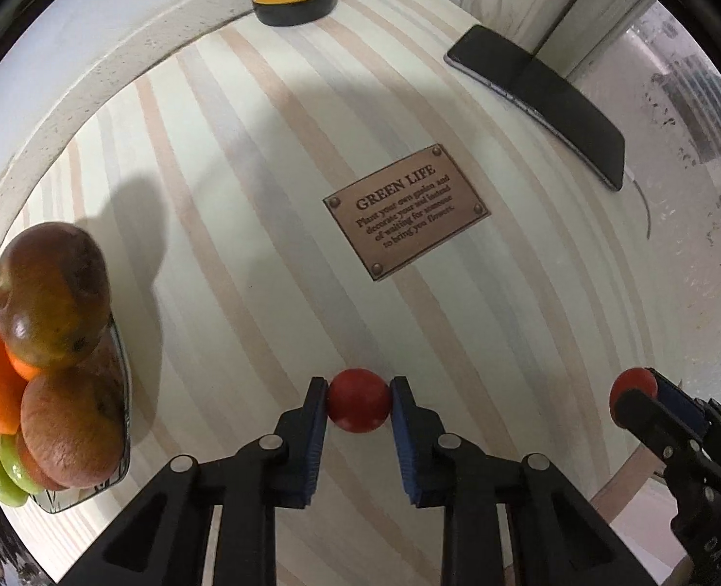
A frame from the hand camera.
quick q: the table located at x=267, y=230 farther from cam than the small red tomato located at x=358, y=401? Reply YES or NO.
YES
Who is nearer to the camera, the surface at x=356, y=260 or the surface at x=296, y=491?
surface at x=296, y=491
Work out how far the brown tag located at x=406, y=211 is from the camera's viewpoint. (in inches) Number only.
5.9
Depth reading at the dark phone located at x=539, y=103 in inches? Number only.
5.9
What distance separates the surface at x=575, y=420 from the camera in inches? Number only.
5.9
